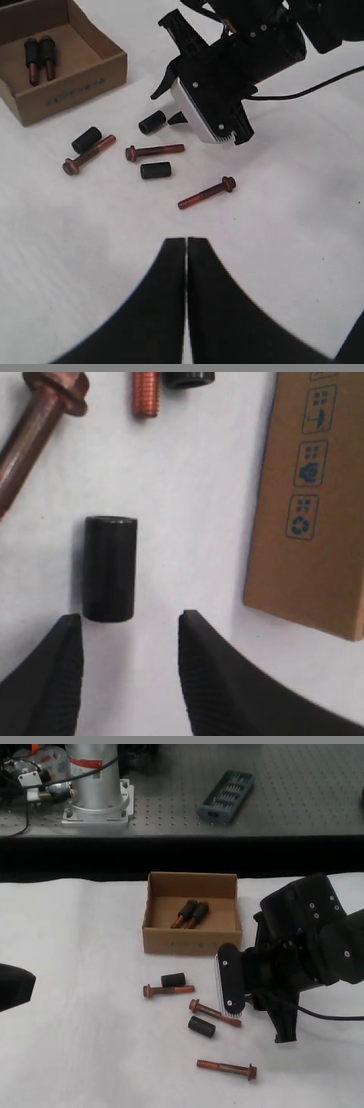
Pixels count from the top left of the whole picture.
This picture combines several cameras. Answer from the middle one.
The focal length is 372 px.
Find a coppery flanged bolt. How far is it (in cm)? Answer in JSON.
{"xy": [6, 486], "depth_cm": 10.3}
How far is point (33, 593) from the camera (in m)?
0.123
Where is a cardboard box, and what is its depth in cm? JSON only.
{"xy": [314, 501], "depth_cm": 15.2}
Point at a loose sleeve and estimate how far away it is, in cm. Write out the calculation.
Position in the image: (110, 567)
Edges: (107, 623), (111, 516)
Size in pixels = sqrt((111 - 107)**2 + (623 - 516)**2) = 107 px
True size ~ 3.5 cm
Distance = focal length * true size / size in pixels = 372 * 3.5 / 107 = 12.2 cm
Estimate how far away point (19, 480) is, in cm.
10.5
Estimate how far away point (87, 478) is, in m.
0.128
